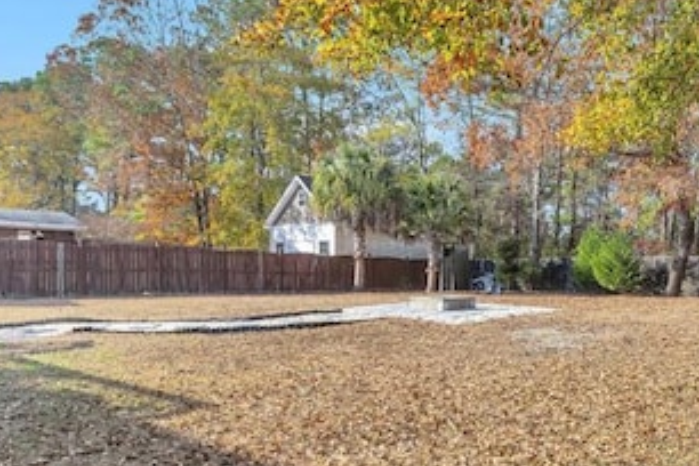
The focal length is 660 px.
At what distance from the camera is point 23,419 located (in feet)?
17.7

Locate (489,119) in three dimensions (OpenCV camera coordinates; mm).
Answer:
(5658, -4436, 25978)

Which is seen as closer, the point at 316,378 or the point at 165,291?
the point at 316,378

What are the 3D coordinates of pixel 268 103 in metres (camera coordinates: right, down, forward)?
(-2.99, -5.21, 29.49)

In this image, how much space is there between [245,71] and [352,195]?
9.77 metres

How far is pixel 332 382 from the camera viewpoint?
660 cm

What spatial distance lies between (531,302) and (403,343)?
8339mm

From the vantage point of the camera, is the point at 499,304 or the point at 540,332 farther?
the point at 499,304

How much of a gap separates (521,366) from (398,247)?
71.6 feet

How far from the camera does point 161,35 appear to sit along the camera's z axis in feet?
99.5

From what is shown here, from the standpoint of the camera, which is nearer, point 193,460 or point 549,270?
point 193,460

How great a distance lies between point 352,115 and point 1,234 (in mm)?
14588

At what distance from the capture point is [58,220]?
98.0 ft

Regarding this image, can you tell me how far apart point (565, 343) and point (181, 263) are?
57.2ft

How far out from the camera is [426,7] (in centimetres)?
399

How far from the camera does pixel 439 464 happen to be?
4.04 meters

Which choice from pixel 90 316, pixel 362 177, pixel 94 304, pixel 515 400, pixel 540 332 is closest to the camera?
pixel 515 400

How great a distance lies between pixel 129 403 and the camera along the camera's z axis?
5887 millimetres

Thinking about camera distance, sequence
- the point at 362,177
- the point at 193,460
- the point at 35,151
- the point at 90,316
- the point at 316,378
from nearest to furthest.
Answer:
the point at 193,460, the point at 316,378, the point at 90,316, the point at 362,177, the point at 35,151

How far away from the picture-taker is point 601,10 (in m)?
5.04

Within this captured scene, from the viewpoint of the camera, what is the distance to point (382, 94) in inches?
1234

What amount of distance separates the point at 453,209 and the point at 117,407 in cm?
1768

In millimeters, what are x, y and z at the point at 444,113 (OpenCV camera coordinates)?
(4210, -5046, 28472)
